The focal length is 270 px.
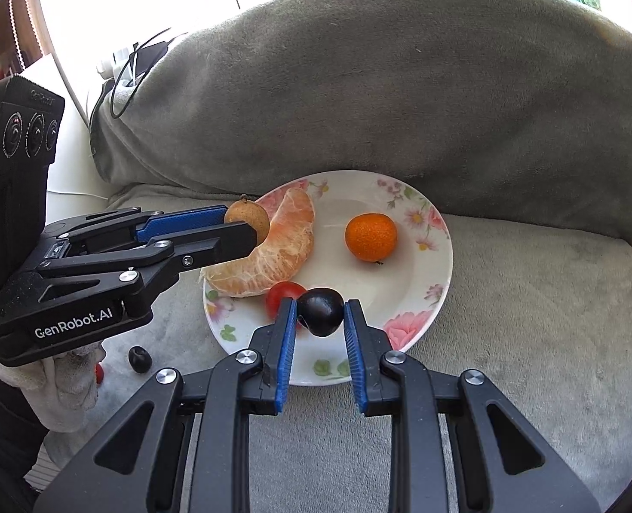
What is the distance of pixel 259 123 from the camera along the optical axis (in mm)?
196

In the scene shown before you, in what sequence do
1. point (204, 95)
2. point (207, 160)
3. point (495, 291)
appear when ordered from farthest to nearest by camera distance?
point (207, 160), point (204, 95), point (495, 291)

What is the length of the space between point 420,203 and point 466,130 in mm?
65

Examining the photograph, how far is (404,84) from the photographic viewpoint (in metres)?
0.138

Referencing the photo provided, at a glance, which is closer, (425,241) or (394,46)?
(394,46)

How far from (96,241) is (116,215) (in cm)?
2.7

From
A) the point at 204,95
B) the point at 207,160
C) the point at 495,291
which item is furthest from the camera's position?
the point at 207,160

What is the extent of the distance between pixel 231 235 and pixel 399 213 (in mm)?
128

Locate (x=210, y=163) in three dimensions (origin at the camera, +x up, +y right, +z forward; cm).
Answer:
(10.1, -11.5, 26.1)

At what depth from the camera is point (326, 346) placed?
0.503ft

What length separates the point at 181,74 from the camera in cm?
17.0

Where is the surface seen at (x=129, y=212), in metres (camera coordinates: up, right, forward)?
(0.027, -0.120, 0.138)

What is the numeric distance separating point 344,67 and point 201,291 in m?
0.216

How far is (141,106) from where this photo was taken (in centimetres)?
19.9

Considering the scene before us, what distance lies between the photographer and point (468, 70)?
109 millimetres

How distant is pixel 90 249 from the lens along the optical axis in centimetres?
11.0

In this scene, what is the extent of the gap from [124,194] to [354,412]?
1.730 feet

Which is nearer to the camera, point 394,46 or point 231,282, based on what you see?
point 394,46

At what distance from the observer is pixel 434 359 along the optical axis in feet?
0.467

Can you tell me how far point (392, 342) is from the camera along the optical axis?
13.2cm

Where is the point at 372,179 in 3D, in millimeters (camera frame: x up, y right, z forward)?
(64, 47, 212)

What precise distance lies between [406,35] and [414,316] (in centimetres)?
16.5

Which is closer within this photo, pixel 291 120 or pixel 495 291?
pixel 495 291
